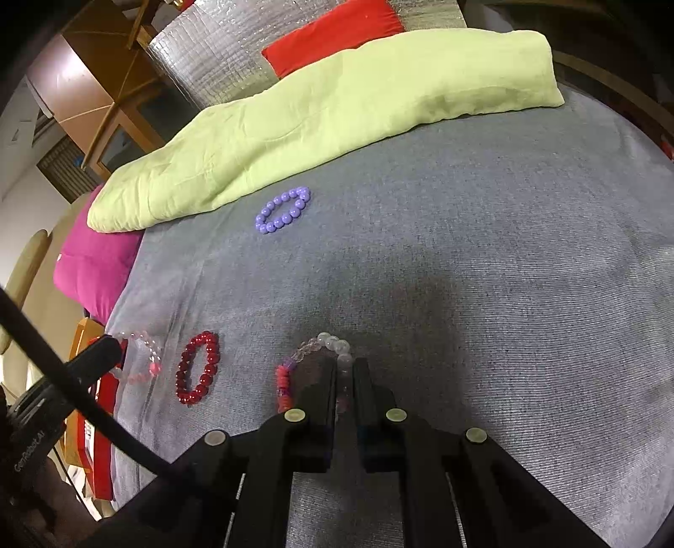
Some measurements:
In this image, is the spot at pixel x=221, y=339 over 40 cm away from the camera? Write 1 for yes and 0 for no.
0
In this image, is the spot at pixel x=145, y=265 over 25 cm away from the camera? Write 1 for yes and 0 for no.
1
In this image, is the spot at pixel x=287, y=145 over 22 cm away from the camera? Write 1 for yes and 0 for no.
1
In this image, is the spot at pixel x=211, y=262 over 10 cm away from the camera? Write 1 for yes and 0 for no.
1
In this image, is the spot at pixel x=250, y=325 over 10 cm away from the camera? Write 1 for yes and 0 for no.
1
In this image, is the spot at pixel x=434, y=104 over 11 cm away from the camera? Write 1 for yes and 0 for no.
1
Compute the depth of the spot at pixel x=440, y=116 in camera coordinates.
It's 21.5 cm away.
